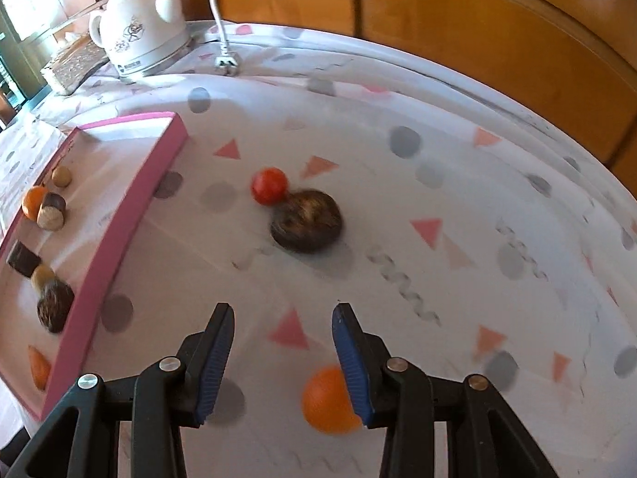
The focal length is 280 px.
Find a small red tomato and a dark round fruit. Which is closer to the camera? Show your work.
Small red tomato: pixel (269, 186), depth ≈ 20.1 cm
Dark round fruit: pixel (307, 223), depth ≈ 18.0 cm
Compare the depths: 18.0 < 20.1
Closer: dark round fruit
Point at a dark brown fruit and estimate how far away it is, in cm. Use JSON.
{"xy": [56, 298], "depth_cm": 16.5}
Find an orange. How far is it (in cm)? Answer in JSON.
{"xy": [325, 400], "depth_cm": 12.2}
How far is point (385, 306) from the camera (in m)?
0.17
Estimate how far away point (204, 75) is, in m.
0.28
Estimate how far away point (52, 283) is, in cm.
17.2
